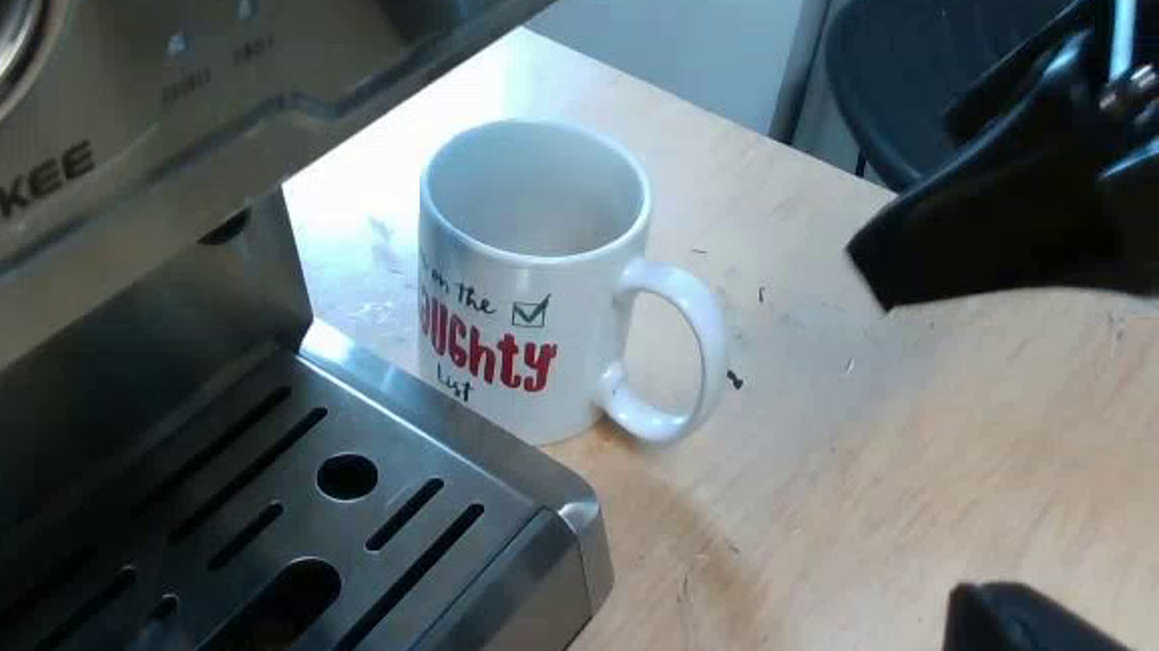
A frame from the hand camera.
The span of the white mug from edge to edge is 9.8 centimeters.
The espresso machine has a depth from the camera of 15.2 centimeters.
